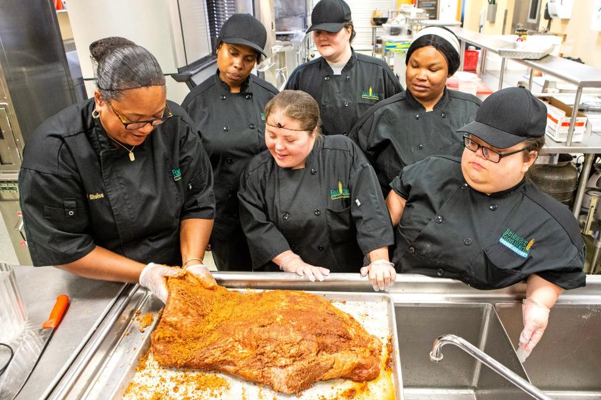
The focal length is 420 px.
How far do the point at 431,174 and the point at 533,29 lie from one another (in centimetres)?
630

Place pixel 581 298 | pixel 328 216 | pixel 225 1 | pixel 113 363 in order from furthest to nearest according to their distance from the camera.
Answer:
pixel 225 1, pixel 328 216, pixel 581 298, pixel 113 363

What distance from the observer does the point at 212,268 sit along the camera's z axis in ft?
10.8

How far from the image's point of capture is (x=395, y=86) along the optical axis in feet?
8.54

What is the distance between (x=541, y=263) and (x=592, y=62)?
4886 millimetres

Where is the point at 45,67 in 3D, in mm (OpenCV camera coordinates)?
(-1827, -954, 3014)

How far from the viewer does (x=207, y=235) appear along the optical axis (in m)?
1.63

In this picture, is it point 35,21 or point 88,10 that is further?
point 35,21

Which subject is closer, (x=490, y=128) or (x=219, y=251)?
(x=490, y=128)

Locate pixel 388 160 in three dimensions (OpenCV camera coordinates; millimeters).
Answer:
(442, -200, 2108)

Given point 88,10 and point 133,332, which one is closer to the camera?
point 133,332

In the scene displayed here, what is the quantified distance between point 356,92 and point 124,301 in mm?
1809

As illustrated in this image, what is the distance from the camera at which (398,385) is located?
1.07 m

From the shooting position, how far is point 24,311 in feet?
4.28

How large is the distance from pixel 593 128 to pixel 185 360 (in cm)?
312

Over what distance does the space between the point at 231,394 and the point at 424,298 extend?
0.70 metres

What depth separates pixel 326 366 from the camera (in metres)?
1.11

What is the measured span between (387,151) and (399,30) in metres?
4.41

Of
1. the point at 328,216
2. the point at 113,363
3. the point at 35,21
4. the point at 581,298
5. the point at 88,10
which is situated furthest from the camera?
the point at 35,21

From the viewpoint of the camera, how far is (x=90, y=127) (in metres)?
1.30

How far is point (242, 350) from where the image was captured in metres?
1.14

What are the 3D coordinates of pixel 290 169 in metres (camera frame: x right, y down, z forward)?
(-0.04, -0.13, 1.79)

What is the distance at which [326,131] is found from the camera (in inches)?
104
